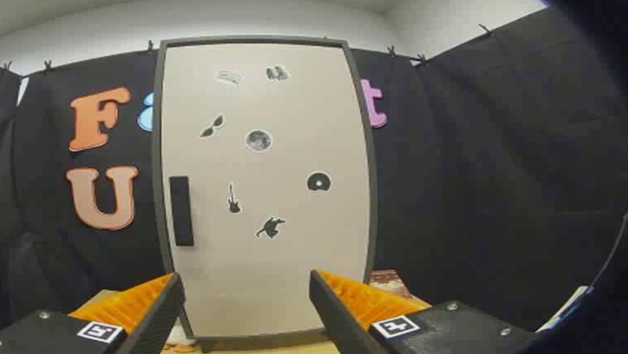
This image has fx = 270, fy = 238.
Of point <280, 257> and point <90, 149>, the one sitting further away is point <90, 149>.
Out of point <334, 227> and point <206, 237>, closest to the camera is point <206, 237>.
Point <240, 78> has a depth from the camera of 433 mm.
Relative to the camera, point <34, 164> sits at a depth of 580 mm.
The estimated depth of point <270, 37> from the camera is 465 mm.
